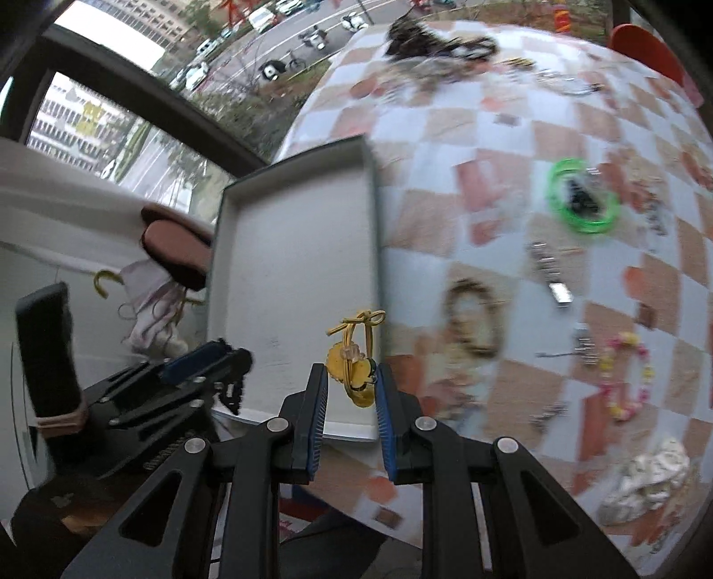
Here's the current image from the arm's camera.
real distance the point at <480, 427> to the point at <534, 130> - 31.1 cm
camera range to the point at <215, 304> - 31.0 cm
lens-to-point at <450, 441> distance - 6.7 cm
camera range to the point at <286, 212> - 31.5 cm
